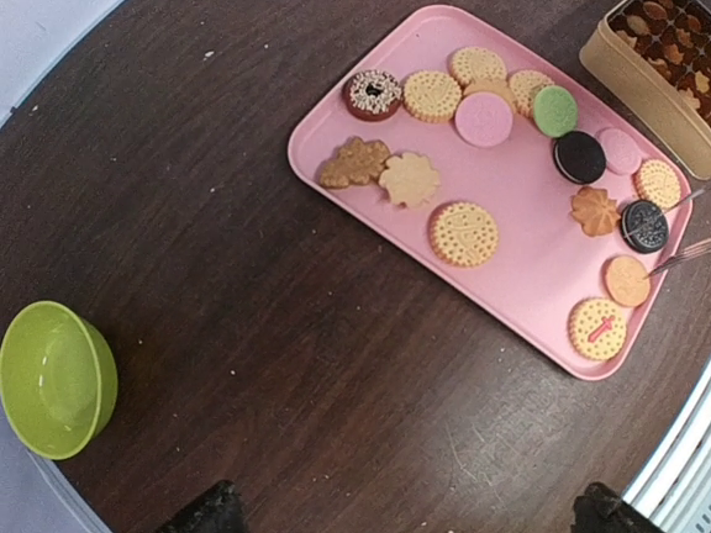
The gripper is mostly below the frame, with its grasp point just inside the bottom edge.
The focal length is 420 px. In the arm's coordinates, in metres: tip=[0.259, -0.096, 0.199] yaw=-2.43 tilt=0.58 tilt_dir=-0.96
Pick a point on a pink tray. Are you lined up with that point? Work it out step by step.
Pink tray: pixel (544, 268)
Where the gripper would land: (392, 413)
Offset right in the image ≈ 0.114 m
Offset up in the image ≈ 0.105 m
Image right, in the arm's axes = (cos(yaw), sin(yaw)) = (cos(-2.43), sin(-2.43)) = (-0.757, -0.653)
Image up, in the arm's axes = (-sin(yaw), cos(yaw)) = (0.653, -0.757)
Move = offset right · image right + offset up · image up = 0.114 · (-0.757, -0.653) + 0.105 · (0.653, -0.757) = (-0.018, -0.154) m
Target = tip + move = (0.259, -0.096) + (-0.018, -0.154) = (0.241, -0.250) m
Length of the move = √((-0.018)² + (-0.154)²) = 0.155 m
Lined up (within 0.02 m)? 0.155 ≥ 0.02, so no
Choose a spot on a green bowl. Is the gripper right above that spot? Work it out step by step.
Green bowl: pixel (58, 376)
Where the gripper would land: (392, 413)
Offset right in the image ≈ -0.272 m
Offset up in the image ≈ 0.010 m
Image right, in the arm's axes = (cos(yaw), sin(yaw)) = (cos(-2.43), sin(-2.43)) = (-0.757, -0.653)
Image up, in the arm's axes = (-sin(yaw), cos(yaw)) = (0.653, -0.757)
Move = offset right · image right + offset up · image up = -0.272 · (-0.757, -0.653) + 0.010 · (0.653, -0.757) = (0.212, 0.170) m
Target = tip + move = (0.259, -0.096) + (0.212, 0.170) = (0.471, 0.074) m
Length of the move = √(0.212² + 0.170²) = 0.272 m
Lined up (within 0.02 m)? 0.272 ≥ 0.02, so no
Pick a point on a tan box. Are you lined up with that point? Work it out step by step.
Tan box: pixel (659, 49)
Where the gripper would land: (392, 413)
Offset right in the image ≈ 0.249 m
Offset up in the image ≈ 0.318 m
Image right, in the arm's axes = (cos(yaw), sin(yaw)) = (cos(-2.43), sin(-2.43)) = (-0.757, -0.653)
Image up, in the arm's axes = (-sin(yaw), cos(yaw)) = (0.653, -0.757)
Move = offset right · image right + offset up · image up = 0.249 · (-0.757, -0.653) + 0.318 · (0.653, -0.757) = (0.019, -0.403) m
Target = tip + move = (0.259, -0.096) + (0.019, -0.403) = (0.278, -0.499) m
Length of the move = √(0.019² + (-0.403)²) = 0.403 m
Lined up (within 0.02 m)? 0.403 ≥ 0.02, so no
